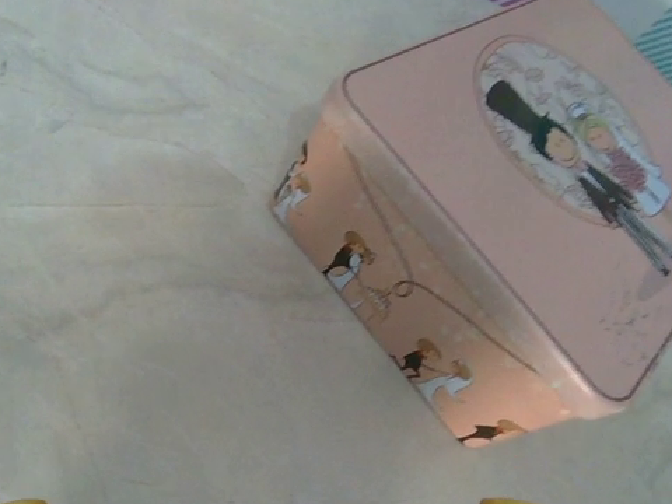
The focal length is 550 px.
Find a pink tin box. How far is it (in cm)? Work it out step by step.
Pixel: (499, 188)
Endpoints: (394, 56), (653, 363)
Size in pixels = sqrt((653 - 394)^2 + (363 - 56)^2) = 402 px
Actual size ≈ 17.2 cm
Distance from the camera = focal length * actual size / size in pixels = 550 * 17.2 / 402 = 23.5 cm
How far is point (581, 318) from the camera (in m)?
0.220
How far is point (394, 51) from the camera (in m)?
0.399
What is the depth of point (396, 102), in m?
0.236
